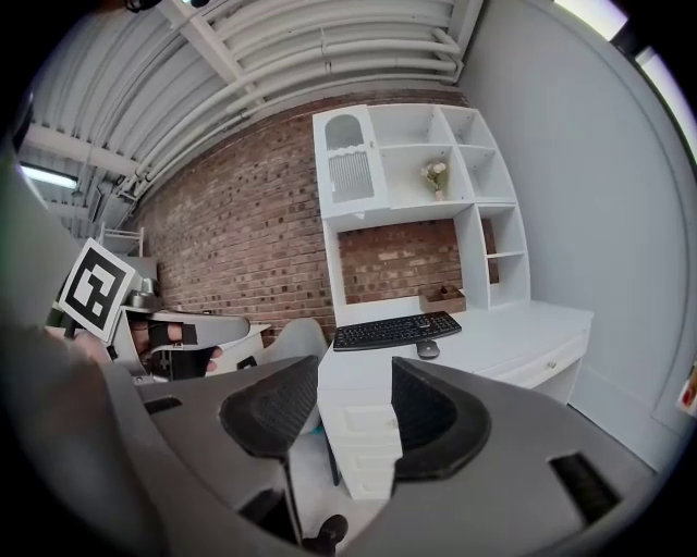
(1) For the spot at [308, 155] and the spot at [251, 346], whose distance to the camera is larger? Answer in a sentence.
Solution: Of the spot at [308, 155] and the spot at [251, 346], the one sitting further away is the spot at [308, 155].
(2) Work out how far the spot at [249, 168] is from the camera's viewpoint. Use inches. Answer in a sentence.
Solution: The camera sees the spot at [249, 168] at a depth of 42.2 in.
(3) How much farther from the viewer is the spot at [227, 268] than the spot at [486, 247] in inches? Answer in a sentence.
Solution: The extra depth of the spot at [227, 268] over the spot at [486, 247] is 10.2 in.
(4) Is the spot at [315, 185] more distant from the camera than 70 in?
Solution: No
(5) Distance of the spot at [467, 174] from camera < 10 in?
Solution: No
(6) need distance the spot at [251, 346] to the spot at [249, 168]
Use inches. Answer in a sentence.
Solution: Measured in 3D, the distance from the spot at [251, 346] to the spot at [249, 168] is 53.2 in.
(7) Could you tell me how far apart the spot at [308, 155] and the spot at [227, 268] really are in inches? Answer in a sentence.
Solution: Between the spot at [308, 155] and the spot at [227, 268], the distance is 41.8 in.
